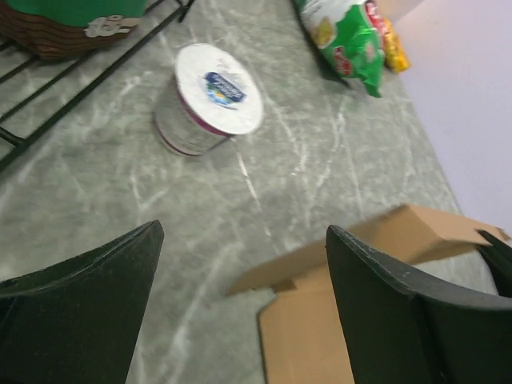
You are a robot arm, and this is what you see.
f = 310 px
Question: The paper box near (302, 342) sits on which side of the fingers, left or right?
(A) right (B) left
Answer: A

Question: Robot, is the green chip bag near (340, 28) under 700 millimetres from your finger tips?
(A) No (B) Yes
Answer: B

